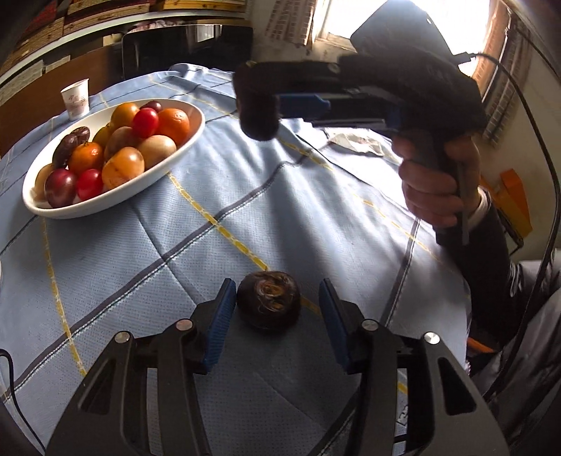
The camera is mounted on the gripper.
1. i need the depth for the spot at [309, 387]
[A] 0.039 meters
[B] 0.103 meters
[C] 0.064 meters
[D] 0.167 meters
B
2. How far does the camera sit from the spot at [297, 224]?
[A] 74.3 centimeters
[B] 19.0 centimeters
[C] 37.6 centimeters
B
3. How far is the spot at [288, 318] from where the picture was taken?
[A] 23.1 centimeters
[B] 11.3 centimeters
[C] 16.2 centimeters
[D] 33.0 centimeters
B
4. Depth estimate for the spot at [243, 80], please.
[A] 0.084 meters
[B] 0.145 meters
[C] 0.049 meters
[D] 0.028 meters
A
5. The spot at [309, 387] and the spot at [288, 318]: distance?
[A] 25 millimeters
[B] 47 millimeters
B
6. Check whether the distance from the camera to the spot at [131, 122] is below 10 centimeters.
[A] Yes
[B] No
B
